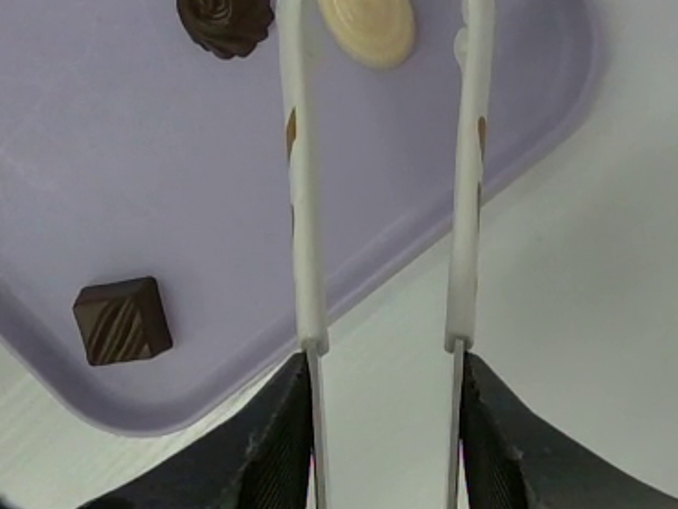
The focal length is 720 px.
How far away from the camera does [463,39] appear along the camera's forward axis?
22.8 cm

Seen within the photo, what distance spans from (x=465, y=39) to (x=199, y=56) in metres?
0.086

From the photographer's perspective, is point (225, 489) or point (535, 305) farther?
point (535, 305)

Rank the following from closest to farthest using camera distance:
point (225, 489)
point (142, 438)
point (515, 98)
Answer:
1. point (225, 489)
2. point (515, 98)
3. point (142, 438)

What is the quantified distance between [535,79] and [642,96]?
0.119ft

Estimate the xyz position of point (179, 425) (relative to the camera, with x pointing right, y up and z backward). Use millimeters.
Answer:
(-56, -61, -257)

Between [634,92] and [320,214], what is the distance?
11.2 cm

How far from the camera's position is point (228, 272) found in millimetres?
252

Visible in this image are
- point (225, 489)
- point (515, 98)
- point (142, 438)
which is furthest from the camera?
point (142, 438)

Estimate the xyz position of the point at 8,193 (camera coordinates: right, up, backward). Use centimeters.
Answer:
(-11.2, 2.0, -25.2)

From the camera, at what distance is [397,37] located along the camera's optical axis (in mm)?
224

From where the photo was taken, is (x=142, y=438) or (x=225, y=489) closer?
(x=225, y=489)

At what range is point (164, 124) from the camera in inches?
9.60

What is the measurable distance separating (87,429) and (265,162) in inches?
4.74

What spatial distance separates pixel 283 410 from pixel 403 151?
0.138m

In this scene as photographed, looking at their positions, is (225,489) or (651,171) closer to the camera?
(225,489)

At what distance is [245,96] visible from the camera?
24.0cm

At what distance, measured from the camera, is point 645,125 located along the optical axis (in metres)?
0.233

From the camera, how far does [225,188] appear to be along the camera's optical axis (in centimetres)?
24.7

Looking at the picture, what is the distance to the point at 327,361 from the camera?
0.258 metres

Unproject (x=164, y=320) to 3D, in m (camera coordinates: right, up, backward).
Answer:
(-0.060, -0.023, -0.256)

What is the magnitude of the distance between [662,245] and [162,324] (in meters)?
0.176

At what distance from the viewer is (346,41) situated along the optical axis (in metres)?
0.228
